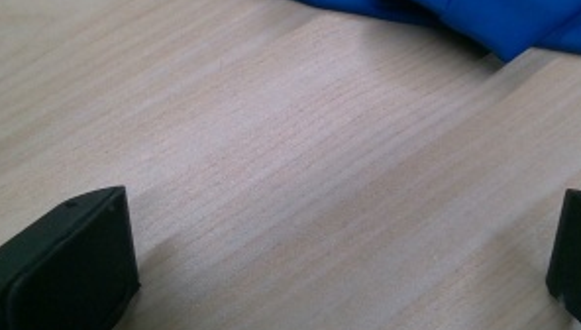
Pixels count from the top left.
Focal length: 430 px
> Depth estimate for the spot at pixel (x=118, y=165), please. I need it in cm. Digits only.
11.1
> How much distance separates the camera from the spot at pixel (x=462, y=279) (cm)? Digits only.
9.5
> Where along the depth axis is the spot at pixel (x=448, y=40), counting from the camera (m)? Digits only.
0.127
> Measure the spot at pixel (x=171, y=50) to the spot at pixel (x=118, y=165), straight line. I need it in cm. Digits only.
3.9
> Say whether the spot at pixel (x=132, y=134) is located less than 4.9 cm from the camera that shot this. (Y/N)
N
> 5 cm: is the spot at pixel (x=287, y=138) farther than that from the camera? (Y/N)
Y
